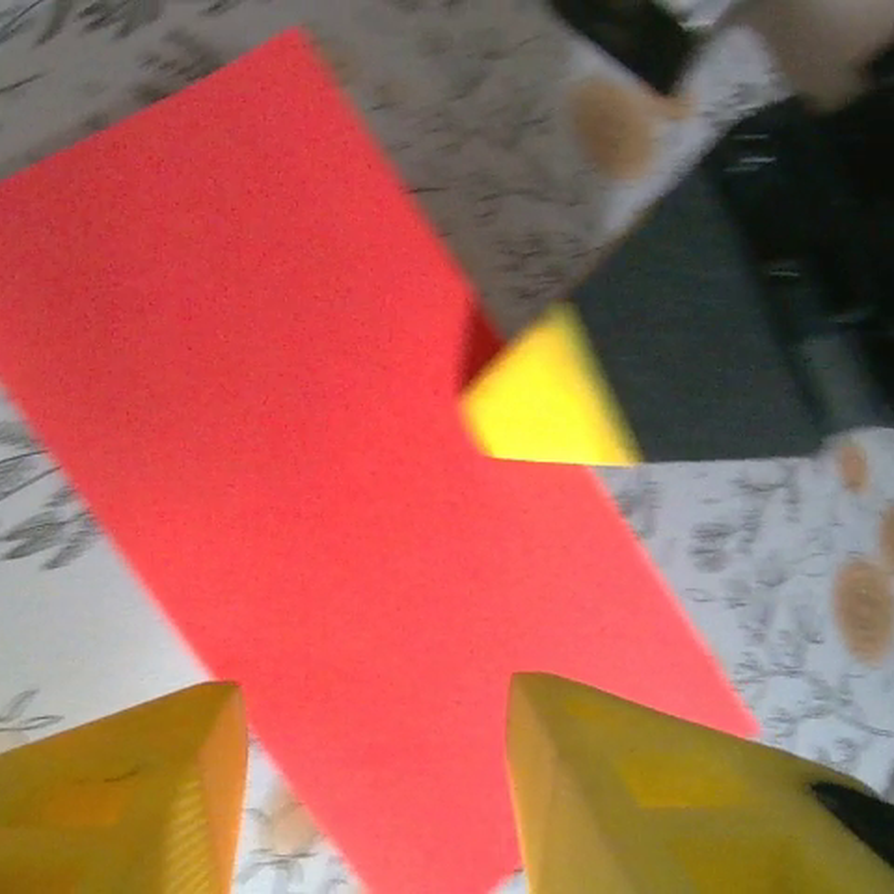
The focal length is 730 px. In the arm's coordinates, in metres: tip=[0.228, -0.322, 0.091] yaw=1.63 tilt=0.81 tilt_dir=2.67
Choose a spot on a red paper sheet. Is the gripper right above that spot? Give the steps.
Red paper sheet: pixel (218, 308)
Spot straight below the gripper: (220, 676)
Gap right in the image ~ -0.006 m
Gap up in the image ~ 0.079 m
Image right, in the arm's axes = (cos(yaw), sin(yaw)) = (cos(1.63), sin(1.63)) = (-0.059, 0.998)
Image up, in the arm's axes = (-sin(yaw), cos(yaw)) = (-0.998, -0.059)
Move = gap right * image right + gap up * image up = -0.006 * (-0.059, 0.998) + 0.079 * (-0.998, -0.059) = (-0.078, -0.011) m
Target = tip + move = (0.228, -0.322) + (-0.078, -0.011) = (0.150, -0.333) m
Length of the move = sqrt((-0.078)**2 + (-0.011)**2) = 0.079 m
Lined up (within 0.02 m)? 0.079 >= 0.02, so no
